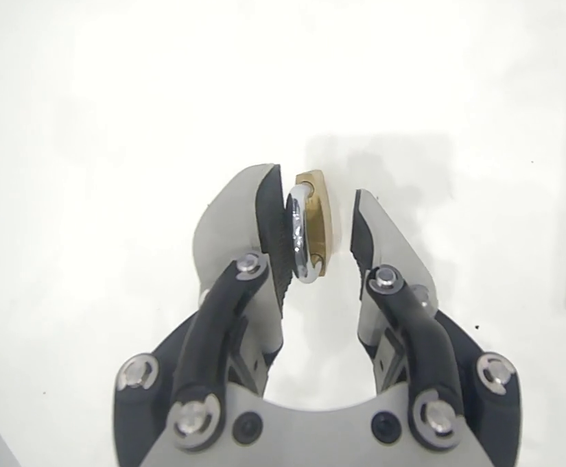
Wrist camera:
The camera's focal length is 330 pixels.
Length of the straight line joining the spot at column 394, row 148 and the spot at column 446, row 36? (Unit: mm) 57 mm
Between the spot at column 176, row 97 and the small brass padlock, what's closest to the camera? The small brass padlock
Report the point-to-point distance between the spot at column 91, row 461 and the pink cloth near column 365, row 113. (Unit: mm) This photo doesn't show any pink cloth.
